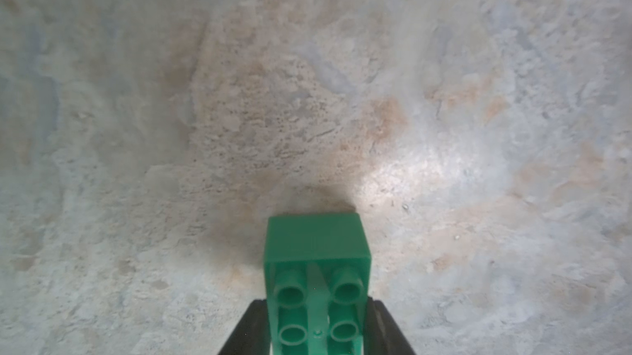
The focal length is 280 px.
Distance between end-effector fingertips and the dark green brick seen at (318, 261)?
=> That's about 28 mm.
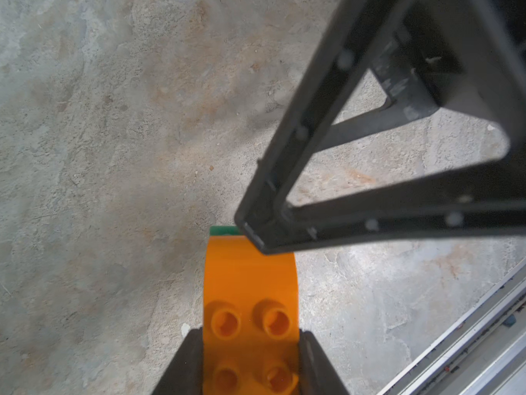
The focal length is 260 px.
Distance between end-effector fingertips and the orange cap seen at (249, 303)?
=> That's about 28 mm.
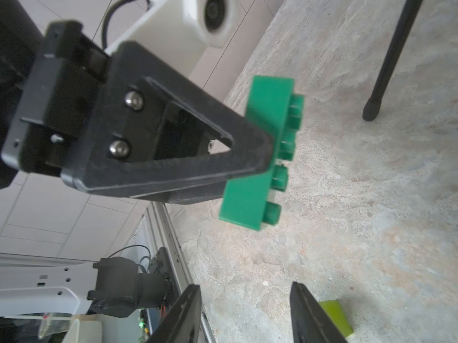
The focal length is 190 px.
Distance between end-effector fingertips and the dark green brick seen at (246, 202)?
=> That's about 45 mm.
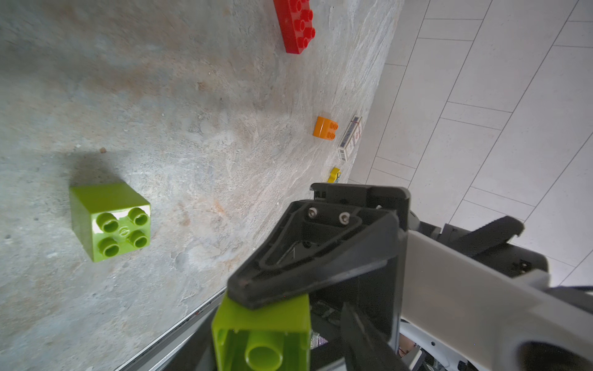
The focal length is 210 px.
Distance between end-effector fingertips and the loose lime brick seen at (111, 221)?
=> That's about 114 mm.
